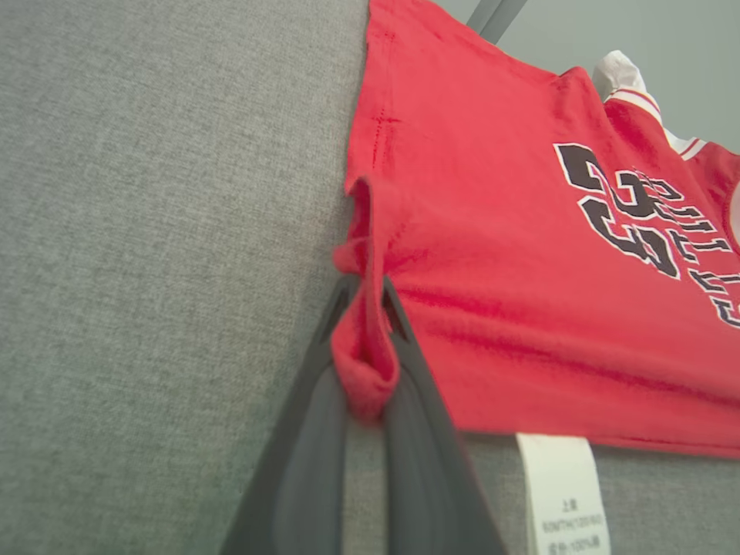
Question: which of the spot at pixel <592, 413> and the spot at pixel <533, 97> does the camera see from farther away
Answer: spot at pixel <533, 97>

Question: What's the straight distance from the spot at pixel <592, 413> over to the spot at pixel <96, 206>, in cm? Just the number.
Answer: 18.8

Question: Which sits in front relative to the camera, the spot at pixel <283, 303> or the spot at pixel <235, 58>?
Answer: spot at pixel <283, 303>

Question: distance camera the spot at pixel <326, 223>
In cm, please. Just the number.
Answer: 14.0

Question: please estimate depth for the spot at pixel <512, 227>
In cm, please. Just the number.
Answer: 17.8

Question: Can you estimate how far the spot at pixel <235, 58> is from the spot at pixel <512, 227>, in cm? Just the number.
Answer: 14.6

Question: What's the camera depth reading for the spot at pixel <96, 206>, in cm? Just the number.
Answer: 10.6

